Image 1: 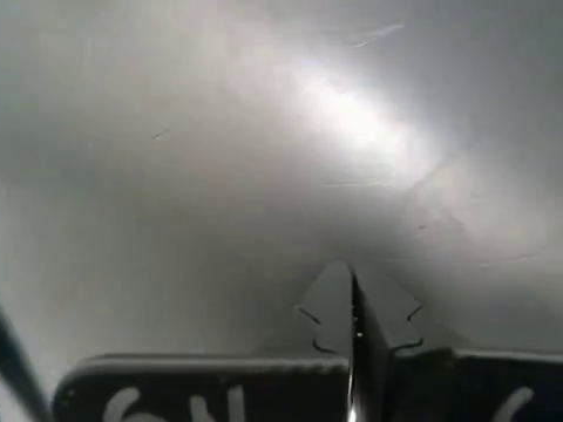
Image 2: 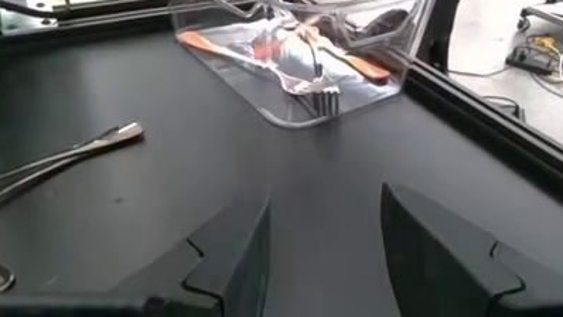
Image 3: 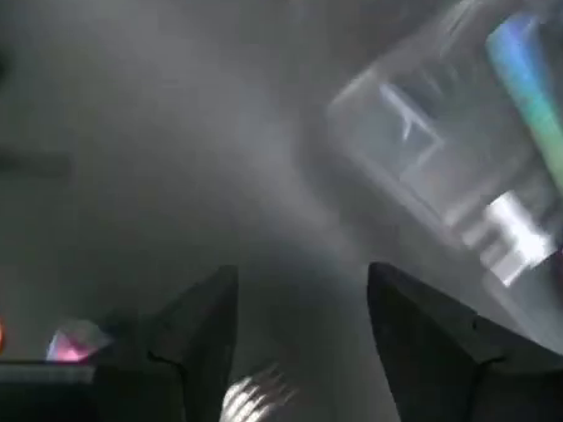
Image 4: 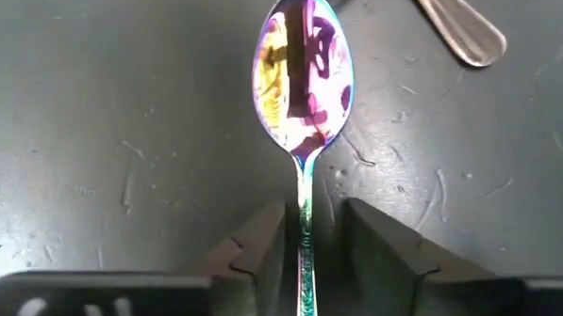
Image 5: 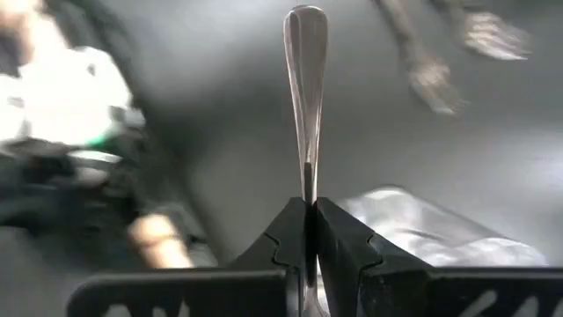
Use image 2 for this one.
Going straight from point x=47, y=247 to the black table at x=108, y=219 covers thirty-six millimetres.
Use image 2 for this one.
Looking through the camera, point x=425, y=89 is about four hundred twenty-seven millimetres away.
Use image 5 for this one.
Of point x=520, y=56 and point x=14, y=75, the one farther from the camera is point x=520, y=56.
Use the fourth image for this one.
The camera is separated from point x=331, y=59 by ninety millimetres.
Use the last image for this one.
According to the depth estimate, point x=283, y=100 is two hundred sixteen millimetres from the camera.
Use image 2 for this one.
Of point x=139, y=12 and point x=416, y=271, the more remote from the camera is point x=139, y=12.
